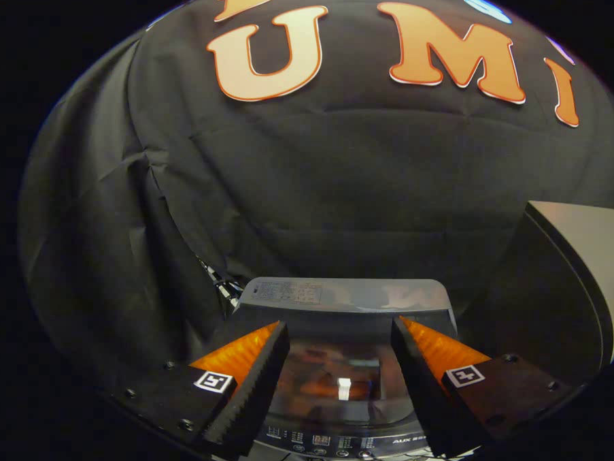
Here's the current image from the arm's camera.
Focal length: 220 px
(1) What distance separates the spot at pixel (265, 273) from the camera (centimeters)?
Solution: approx. 51.9 cm
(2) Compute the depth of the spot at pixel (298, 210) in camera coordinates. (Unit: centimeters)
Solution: approx. 39.2 cm
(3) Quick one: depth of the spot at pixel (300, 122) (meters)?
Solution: approx. 0.288 m
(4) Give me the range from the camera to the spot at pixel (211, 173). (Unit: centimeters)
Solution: approx. 38.7 cm
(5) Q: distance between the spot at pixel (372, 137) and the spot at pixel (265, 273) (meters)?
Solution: approx. 0.412 m
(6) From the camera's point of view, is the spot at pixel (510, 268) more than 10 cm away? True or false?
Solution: true
